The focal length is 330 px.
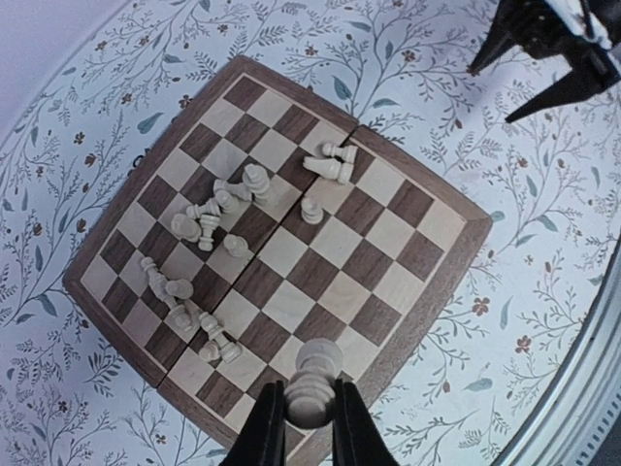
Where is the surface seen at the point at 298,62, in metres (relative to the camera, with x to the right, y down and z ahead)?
(-0.010, -0.173, 0.315)

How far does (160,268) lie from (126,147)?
0.146 metres

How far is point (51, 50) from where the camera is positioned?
0.328 meters

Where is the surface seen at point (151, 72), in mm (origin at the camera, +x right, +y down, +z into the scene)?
(-180, -180, 324)

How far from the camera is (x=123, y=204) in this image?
0.267 metres

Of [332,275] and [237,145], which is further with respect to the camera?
[237,145]

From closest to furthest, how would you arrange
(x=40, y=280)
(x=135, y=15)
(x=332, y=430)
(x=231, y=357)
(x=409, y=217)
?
1. (x=332, y=430)
2. (x=231, y=357)
3. (x=409, y=217)
4. (x=40, y=280)
5. (x=135, y=15)

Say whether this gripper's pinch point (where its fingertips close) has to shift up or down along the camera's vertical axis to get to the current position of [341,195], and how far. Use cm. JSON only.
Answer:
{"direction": "up", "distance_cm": 7.8}

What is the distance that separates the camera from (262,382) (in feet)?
0.770

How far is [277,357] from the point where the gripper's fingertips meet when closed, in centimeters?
15.4

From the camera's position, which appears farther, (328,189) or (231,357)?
(328,189)

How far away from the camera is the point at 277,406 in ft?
0.251

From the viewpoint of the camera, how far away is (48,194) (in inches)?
11.87

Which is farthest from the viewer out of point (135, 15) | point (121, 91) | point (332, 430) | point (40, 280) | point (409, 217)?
point (135, 15)

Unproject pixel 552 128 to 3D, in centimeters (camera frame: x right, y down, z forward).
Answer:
(27.6, -11.3, 29.3)

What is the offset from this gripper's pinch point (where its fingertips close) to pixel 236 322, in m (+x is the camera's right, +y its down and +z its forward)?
(-0.056, 0.021, 0.150)

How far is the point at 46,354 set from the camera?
267 mm

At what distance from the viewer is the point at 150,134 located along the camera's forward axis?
12.09 inches

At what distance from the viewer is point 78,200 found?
29.8 cm

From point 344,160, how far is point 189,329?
178 millimetres

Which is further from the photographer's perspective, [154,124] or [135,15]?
[135,15]

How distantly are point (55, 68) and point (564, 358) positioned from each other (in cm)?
72.5

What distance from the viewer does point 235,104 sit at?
281 millimetres

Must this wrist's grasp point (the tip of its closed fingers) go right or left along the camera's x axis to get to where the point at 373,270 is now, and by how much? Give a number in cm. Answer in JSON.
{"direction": "right", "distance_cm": 4.9}

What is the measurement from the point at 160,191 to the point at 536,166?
367mm

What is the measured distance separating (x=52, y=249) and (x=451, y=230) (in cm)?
39.9

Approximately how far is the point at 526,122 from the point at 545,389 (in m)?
0.279
